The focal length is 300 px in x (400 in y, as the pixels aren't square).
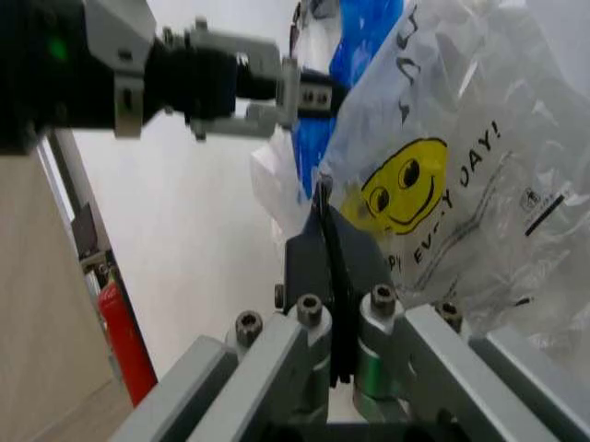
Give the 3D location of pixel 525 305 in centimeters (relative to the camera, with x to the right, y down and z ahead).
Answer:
(21.1, 5.5, 26.8)

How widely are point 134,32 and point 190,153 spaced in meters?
0.47

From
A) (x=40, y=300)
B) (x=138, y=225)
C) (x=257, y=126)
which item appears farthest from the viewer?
(x=40, y=300)

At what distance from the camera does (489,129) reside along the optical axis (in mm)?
265

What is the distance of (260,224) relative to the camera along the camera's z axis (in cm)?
52.4

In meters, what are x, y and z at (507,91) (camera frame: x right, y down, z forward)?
(0.189, -0.086, 0.260)

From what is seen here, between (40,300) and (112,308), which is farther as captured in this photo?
(40,300)

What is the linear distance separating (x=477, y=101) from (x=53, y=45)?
0.994ft

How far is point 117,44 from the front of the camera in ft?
0.45

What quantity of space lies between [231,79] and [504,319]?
0.973 ft

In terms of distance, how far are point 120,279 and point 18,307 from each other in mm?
1379

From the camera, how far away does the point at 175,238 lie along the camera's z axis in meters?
0.67

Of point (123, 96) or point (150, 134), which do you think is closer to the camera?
point (123, 96)

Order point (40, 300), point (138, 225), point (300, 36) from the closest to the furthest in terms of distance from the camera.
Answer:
1. point (300, 36)
2. point (138, 225)
3. point (40, 300)

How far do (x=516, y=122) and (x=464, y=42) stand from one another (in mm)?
71

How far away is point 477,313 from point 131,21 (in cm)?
33.0

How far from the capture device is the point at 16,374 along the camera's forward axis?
1.72 m

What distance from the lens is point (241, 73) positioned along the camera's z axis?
160 mm

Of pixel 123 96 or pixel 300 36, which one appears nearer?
pixel 123 96

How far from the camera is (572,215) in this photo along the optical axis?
0.809ft

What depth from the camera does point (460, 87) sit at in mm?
272

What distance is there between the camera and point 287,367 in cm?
7.1

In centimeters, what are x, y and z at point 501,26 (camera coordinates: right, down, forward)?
(19.0, -13.3, 26.8)
